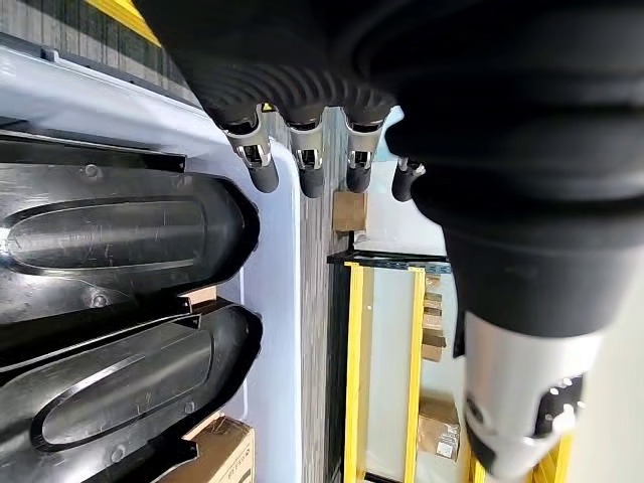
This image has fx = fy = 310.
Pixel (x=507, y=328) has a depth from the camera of six centimetres.
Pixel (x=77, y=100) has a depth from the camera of eighteen centimetres.
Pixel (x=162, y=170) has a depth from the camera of thirty-one centimetres.
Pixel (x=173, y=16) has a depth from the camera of six centimetres.
